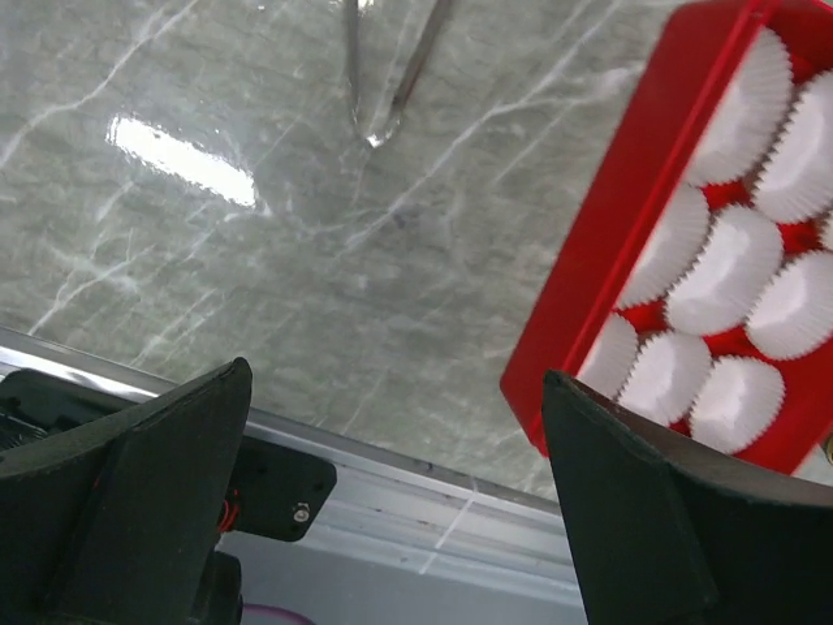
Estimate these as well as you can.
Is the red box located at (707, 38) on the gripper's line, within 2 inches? No
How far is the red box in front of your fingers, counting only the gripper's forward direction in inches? Approximately 6.4 inches
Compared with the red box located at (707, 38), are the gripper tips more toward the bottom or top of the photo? Bottom
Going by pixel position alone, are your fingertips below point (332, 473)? No
